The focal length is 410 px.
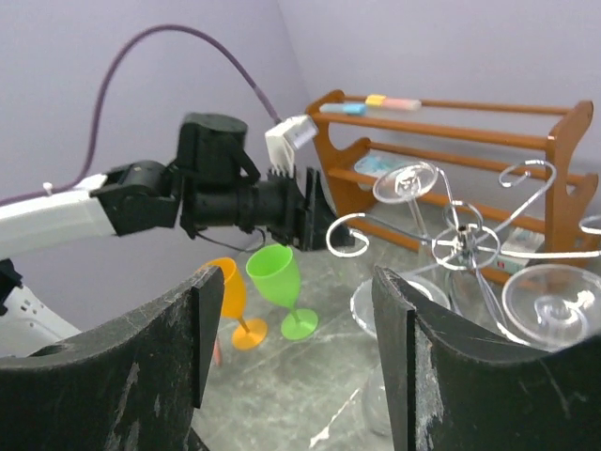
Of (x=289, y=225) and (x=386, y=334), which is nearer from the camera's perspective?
(x=386, y=334)

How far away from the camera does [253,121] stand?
1.01 m

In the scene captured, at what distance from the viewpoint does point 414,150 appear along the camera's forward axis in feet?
2.79

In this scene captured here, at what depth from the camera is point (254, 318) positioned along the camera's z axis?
0.83 meters

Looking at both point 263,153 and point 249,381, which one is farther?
point 263,153

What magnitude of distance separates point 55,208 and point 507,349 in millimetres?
464

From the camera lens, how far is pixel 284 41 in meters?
1.01

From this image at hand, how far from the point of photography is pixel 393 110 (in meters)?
0.71

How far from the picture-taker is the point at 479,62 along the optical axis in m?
0.70

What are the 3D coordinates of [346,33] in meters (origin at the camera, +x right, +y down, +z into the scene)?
(0.102, -0.418, 0.880)

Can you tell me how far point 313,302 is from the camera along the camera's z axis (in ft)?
2.69

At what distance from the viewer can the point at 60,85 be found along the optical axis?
29.08 inches

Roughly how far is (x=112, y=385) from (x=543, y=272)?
0.29 meters

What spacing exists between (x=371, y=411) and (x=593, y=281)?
0.42m

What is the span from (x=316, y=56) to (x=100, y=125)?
1.699ft

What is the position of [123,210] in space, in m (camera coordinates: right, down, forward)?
(-0.185, -0.015, 0.431)

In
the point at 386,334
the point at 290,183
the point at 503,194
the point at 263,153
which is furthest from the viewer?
the point at 263,153
